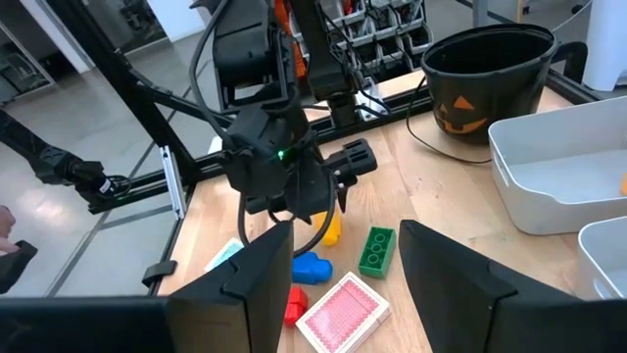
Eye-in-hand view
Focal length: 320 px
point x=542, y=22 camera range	246.6 cm
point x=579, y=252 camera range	27.1 cm
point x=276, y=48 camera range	29.7 cm
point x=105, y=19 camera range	452.5 cm
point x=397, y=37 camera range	208.1 cm
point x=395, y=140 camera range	59.1 cm
